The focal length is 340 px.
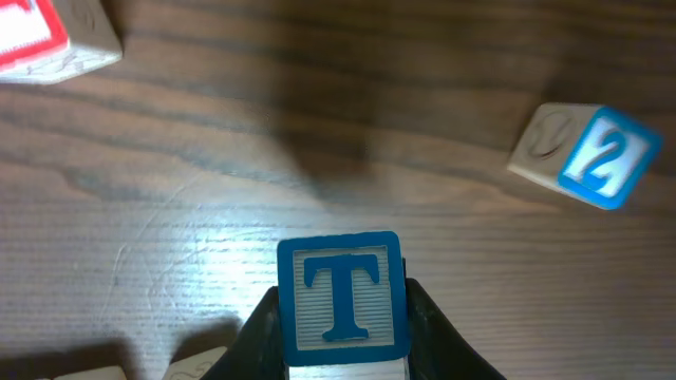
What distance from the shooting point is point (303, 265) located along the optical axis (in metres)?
0.084

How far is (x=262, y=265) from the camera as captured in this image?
149 mm

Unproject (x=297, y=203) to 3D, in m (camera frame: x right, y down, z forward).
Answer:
(-0.016, 0.006, 0.143)

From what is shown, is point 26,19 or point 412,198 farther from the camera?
point 412,198

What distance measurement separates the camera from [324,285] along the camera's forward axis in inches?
3.27

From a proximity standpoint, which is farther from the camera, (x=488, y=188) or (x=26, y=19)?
(x=488, y=188)

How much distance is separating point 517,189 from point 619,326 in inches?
4.07

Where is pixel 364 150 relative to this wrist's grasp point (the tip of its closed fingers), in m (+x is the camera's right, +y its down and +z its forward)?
(0.012, -0.050, 0.045)

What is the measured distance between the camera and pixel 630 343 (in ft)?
0.597

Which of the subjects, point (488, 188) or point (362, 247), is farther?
point (488, 188)

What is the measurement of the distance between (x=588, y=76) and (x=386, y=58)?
3.41 inches

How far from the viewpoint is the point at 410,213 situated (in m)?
0.149

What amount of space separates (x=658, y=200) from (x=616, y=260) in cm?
3.4

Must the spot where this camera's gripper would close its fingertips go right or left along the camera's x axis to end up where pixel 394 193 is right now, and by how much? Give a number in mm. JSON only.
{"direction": "right", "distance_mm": 26}

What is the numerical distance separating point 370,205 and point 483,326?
0.088m

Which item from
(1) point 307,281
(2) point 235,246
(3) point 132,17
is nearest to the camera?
(1) point 307,281

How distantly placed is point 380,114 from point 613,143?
3.20 inches

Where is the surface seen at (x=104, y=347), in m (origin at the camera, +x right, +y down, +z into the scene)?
(-0.103, 0.071, 0.152)

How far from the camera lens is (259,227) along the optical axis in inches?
5.67

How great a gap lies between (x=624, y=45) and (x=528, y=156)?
62 mm

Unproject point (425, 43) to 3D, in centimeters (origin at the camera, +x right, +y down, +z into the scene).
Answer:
(3.5, -5.6, 13.1)

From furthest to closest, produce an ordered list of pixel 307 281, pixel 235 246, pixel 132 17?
pixel 235 246
pixel 132 17
pixel 307 281

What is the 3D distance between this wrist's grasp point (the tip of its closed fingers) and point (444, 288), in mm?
85

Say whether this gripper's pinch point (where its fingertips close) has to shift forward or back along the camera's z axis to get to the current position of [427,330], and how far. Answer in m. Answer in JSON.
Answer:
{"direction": "back", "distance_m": 0.027}

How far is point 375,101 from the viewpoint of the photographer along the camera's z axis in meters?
0.135

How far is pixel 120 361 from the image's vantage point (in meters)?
0.154

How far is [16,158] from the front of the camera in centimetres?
12.7
